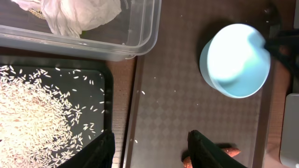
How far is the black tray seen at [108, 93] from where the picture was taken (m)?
0.230 m
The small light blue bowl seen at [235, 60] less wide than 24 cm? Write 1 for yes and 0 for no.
1
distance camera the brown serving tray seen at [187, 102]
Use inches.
10.8 in
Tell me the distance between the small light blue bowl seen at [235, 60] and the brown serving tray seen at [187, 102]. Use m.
0.119 m
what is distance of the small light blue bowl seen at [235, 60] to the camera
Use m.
0.278 m
